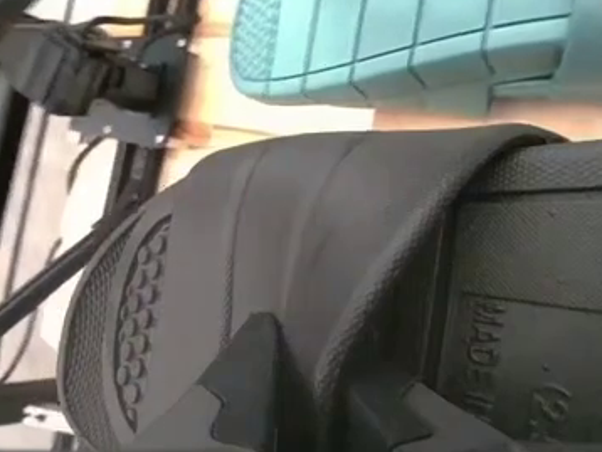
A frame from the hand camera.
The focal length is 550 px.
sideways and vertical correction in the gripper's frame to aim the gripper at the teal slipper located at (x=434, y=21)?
Right 2.4 in / up 2.4 in
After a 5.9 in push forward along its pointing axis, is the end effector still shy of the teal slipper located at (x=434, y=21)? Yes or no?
No
